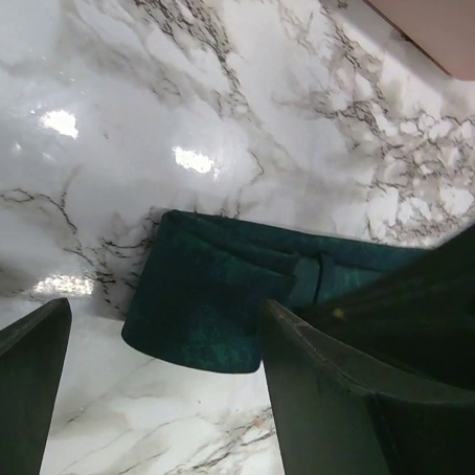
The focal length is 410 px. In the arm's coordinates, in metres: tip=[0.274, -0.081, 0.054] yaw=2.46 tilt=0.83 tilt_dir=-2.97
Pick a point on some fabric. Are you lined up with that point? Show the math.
Fabric: at (213, 267)
Going straight down, the gripper lands at: (108, 276)
Gap right in the picture ~ 0.028 m
Gap up in the picture ~ 0.008 m
Picture right, in the arm's axes = (cos(yaw), sin(yaw)) = (cos(2.46), sin(2.46)) = (-0.777, 0.630)
Picture up, in the arm's axes = (-sin(yaw), cos(yaw)) = (-0.630, -0.777)
Move = gap right * picture right + gap up * picture up = 0.028 * (-0.777, 0.630) + 0.008 * (-0.630, -0.777) = (-0.027, 0.011) m
Goal = tip + move = (0.274, -0.081) + (-0.027, 0.011) = (0.247, -0.070) m
Distance to move = sqrt((-0.027)**2 + 0.011**2) = 0.029 m
Lined up (within 0.02 m)? 0.029 >= 0.02, so no
